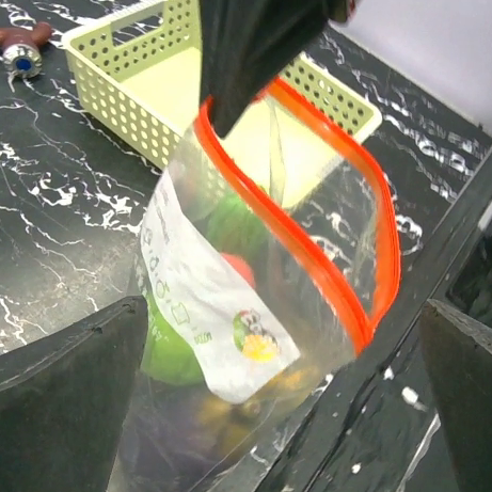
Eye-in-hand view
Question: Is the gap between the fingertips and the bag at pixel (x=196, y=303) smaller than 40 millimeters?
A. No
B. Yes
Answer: A.

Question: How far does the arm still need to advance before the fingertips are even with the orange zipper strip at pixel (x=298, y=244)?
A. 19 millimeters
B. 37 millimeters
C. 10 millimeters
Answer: B.

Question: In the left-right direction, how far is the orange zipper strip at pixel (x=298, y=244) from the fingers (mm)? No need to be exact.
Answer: Right by 6 millimeters.

